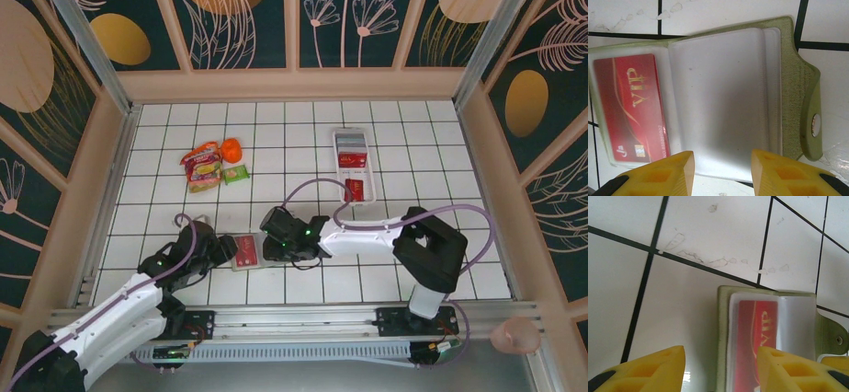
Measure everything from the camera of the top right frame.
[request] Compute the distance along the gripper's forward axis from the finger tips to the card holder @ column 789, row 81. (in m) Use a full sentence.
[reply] Moving straight along its axis, the tool tip reaches the level of the card holder @ column 789, row 81 after 0.020 m.
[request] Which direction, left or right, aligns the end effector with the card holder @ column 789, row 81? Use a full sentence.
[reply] To reach the card holder @ column 789, row 81, the hand has to go right.
